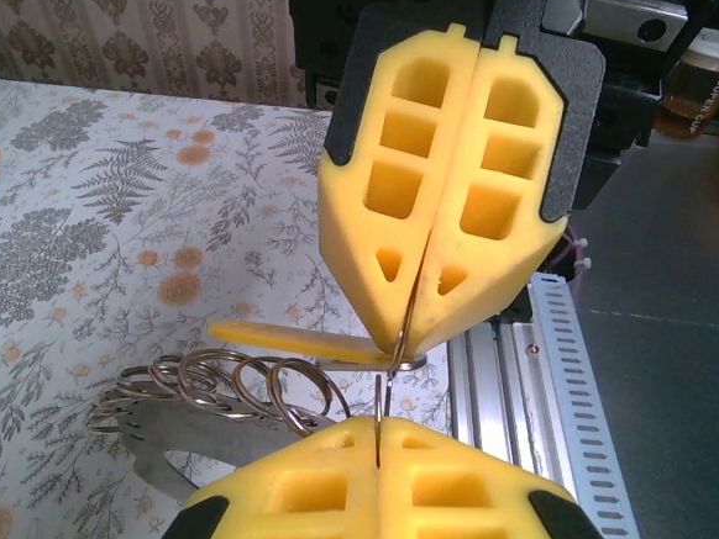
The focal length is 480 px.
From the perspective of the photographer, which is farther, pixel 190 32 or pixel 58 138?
pixel 190 32

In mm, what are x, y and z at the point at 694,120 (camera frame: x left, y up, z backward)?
(-484, 216, -676)

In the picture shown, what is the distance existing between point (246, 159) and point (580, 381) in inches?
17.81

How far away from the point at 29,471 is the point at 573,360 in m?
0.446

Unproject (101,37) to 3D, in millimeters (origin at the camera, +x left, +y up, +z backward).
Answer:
(379, 342, -705)

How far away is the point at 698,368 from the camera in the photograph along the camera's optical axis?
44.0 centimetres

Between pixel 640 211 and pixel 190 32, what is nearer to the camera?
pixel 640 211

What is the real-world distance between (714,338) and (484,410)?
0.851 ft

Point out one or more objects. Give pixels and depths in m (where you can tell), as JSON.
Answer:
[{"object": "keyring", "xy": [400, 338]}, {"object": "flat yellow-headed key", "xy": [293, 342], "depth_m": 0.106}]

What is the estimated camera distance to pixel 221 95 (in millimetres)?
759

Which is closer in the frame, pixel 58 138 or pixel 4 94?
pixel 58 138

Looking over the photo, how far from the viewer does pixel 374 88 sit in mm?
97

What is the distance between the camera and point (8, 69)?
0.758 m

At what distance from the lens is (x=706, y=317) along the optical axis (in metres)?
0.480

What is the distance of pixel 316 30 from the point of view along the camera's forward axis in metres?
0.129

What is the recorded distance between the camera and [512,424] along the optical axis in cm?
39.4

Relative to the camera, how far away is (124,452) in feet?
1.178

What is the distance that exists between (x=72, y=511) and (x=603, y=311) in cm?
48.2
